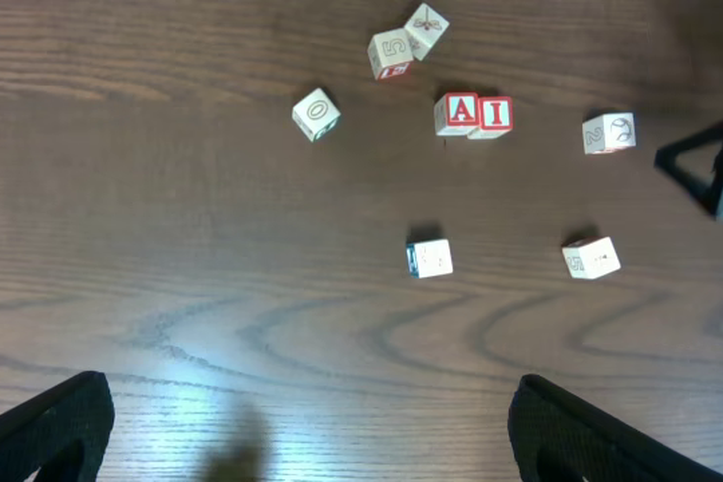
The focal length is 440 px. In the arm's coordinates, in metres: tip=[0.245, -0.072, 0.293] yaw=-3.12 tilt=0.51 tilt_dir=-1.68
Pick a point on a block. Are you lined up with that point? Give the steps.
Block: pixel (313, 111)
Spot straight below the gripper: (280, 294)
Offset right in the picture ≈ 0.025 m
Offset up in the picture ≈ 0.159 m
Picture right, in the arm's axes = (cos(yaw), sin(yaw)) = (cos(-3.12), sin(-3.12)) = (-1.000, -0.022)
Picture up, in the arm's axes = (-sin(yaw), cos(yaw)) = (0.022, -1.000)
Move = offset right * picture right + offset up * picture up = 0.025 * (-1.000, -0.022) + 0.159 * (0.022, -1.000) = (-0.022, -0.160) m
Target = tip + move = (0.245, -0.072) + (-0.022, -0.160) = (0.223, -0.232) m
Length of the move = sqrt((-0.022)^2 + (-0.160)^2) = 0.162 m
Lined up (within 0.02 m)? 0.162 >= 0.02, so no
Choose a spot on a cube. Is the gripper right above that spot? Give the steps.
Cube: pixel (591, 255)
Spot straight below the gripper: (280, 294)
Offset right in the picture ≈ 0.275 m
Offset up in the picture ≈ 0.039 m
Picture right, in the arm's axes = (cos(yaw), sin(yaw)) = (cos(-3.12), sin(-3.12)) = (-1.000, -0.022)
Picture up, in the arm's axes = (-sin(yaw), cos(yaw)) = (0.022, -1.000)
Move = offset right * picture right + offset up * picture up = 0.275 * (-1.000, -0.022) + 0.039 * (0.022, -1.000) = (-0.274, -0.045) m
Target = tip + move = (0.245, -0.072) + (-0.274, -0.045) = (-0.029, -0.117) m
Length of the move = sqrt((-0.274)^2 + (-0.045)^2) = 0.278 m
Lined up (within 0.02 m)? 0.278 >= 0.02, so no
